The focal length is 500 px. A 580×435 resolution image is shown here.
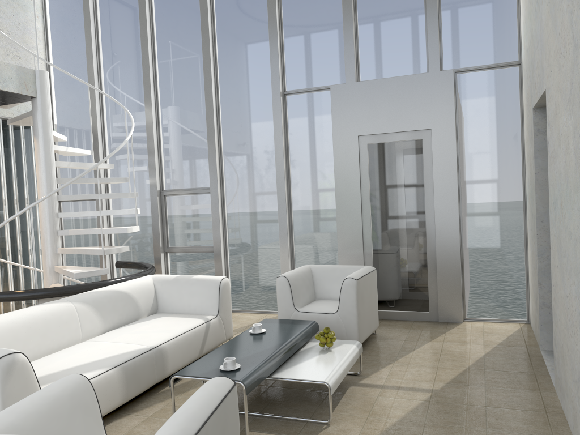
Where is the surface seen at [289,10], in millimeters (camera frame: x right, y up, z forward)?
(-3, 2477, 6010)

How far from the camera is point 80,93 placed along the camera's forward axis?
7.18 metres

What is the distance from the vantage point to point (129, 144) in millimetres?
6924

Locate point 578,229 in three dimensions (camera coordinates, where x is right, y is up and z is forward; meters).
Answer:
(1.44, -0.06, 2.51)

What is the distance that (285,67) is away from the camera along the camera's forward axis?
19.9 ft

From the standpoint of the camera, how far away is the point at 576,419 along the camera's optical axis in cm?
273

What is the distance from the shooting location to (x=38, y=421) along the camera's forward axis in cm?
188

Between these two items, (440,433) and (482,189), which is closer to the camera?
(440,433)

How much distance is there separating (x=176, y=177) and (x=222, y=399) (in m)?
5.07

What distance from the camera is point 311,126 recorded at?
5.99 m

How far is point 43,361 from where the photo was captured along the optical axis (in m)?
3.51

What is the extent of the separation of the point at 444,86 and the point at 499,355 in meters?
2.78

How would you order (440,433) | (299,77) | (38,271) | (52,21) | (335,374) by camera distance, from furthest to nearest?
1. (52,21)
2. (38,271)
3. (299,77)
4. (335,374)
5. (440,433)

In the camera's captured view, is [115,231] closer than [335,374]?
No

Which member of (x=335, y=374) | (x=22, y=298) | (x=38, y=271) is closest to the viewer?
(x=335, y=374)

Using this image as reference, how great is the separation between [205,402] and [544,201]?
3.62m

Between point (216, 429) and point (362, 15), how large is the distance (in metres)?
5.06

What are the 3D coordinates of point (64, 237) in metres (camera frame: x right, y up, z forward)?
(-3.33, -0.30, 7.42)

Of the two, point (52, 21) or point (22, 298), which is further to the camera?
point (52, 21)

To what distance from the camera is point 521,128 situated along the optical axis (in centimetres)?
519

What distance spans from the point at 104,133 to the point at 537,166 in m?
5.52

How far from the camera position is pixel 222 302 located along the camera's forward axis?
4788mm

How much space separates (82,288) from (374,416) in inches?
122
